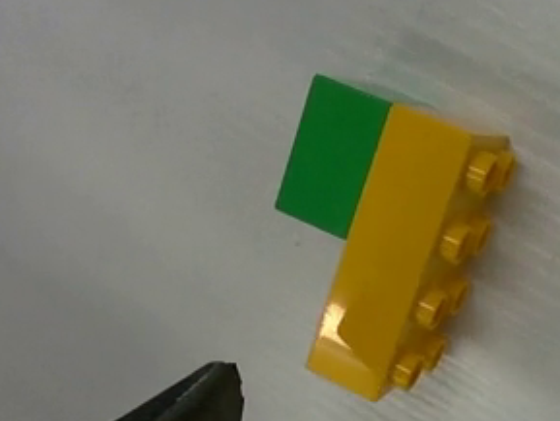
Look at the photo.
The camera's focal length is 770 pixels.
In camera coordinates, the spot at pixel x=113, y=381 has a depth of 10 inches.
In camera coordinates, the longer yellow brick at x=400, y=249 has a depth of 6 inches.
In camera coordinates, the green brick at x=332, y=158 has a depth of 7 inches.
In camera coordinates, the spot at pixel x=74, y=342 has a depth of 10 inches.
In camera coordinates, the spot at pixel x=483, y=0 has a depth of 7 inches.
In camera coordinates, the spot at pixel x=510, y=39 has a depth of 7 inches.
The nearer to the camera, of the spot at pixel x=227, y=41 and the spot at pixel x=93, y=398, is the spot at pixel x=227, y=41.
